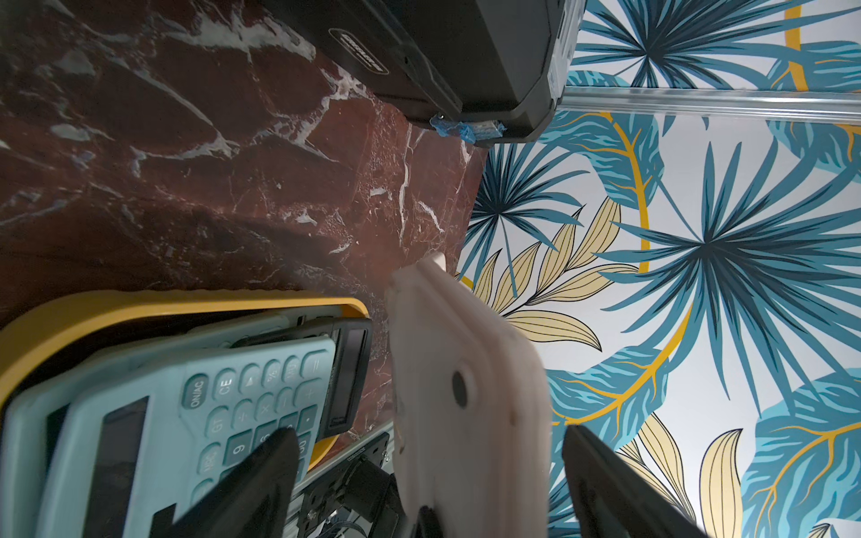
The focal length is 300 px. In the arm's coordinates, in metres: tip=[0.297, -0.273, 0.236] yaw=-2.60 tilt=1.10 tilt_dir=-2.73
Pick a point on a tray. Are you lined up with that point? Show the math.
Tray: pixel (141, 302)
Spot straight below the gripper: (103, 261)
Gap right in the picture ≈ -0.008 m (measured parallel to the ground, though from here the point appears right of the landing spot)
Gap up in the picture ≈ 0.000 m
Picture right, in the arm's axes = (cos(yaw), sin(yaw)) = (cos(-2.60), sin(-2.60)) = (-0.857, -0.516)
Picture up, in the arm's axes = (-sin(yaw), cos(yaw)) = (0.516, -0.857)
Move = gap right × picture right + gap up × picture up = -0.008 × (-0.857, -0.516) + 0.000 × (0.516, -0.857) = (0.007, 0.004) m
Target = tip + move = (0.297, -0.273) + (0.007, 0.004) = (0.304, -0.269) m
Length of the move = √(0.007² + 0.004²) = 0.008 m
Lined up (within 0.02 m)? 0.008 < 0.02, so yes
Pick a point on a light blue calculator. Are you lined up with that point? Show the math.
Light blue calculator: pixel (210, 418)
Spot straight below the gripper: (103, 261)
Gap right in the picture ≈ -0.016 m (measured parallel to the ground, though from here the point appears right of the landing spot)
Gap up in the picture ≈ -0.063 m
Picture right, in the arm's axes = (cos(yaw), sin(yaw)) = (cos(-2.60), sin(-2.60)) = (-0.857, -0.516)
Picture up, in the arm's axes = (-sin(yaw), cos(yaw)) = (0.516, -0.857)
Move = gap right × picture right + gap up × picture up = -0.016 × (-0.857, -0.516) + (-0.063) × (0.516, -0.857) = (-0.019, 0.062) m
Target = tip + move = (0.297, -0.273) + (-0.019, 0.062) = (0.278, -0.211) m
Length of the move = √((-0.019)² + 0.062²) = 0.065 m
Lined up (within 0.02 m)? 0.065 ≥ 0.02, so no
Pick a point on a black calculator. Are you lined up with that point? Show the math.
Black calculator: pixel (350, 372)
Spot straight below the gripper: (103, 261)
Gap right in the picture ≈ 0.098 m
Gap up in the picture ≈ -0.161 m
Picture right, in the arm's axes = (cos(yaw), sin(yaw)) = (cos(-2.60), sin(-2.60)) = (-0.857, -0.516)
Picture up, in the arm's axes = (-sin(yaw), cos(yaw)) = (0.516, -0.857)
Move = gap right × picture right + gap up × picture up = 0.098 × (-0.857, -0.516) + (-0.161) × (0.516, -0.857) = (-0.167, 0.087) m
Target = tip + move = (0.297, -0.273) + (-0.167, 0.087) = (0.130, -0.186) m
Length of the move = √((-0.167)² + 0.087²) = 0.188 m
Lined up (within 0.02 m)? 0.188 ≥ 0.02, so no
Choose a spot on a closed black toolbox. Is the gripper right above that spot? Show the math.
Closed black toolbox: pixel (442, 46)
Spot straight below the gripper: (103, 261)
Gap right in the picture ≈ 0.175 m
Gap up in the picture ≈ 0.099 m
Picture right, in the arm's axes = (cos(yaw), sin(yaw)) = (cos(-2.60), sin(-2.60)) = (-0.857, -0.516)
Picture up, in the arm's axes = (-sin(yaw), cos(yaw)) = (0.516, -0.857)
Move = gap right × picture right + gap up × picture up = 0.175 × (-0.857, -0.516) + 0.099 × (0.516, -0.857) = (-0.099, -0.175) m
Target = tip + move = (0.297, -0.273) + (-0.099, -0.175) = (0.198, -0.448) m
Length of the move = √((-0.099)² + (-0.175)²) = 0.201 m
Lined up (within 0.02 m)? 0.201 ≥ 0.02, so no
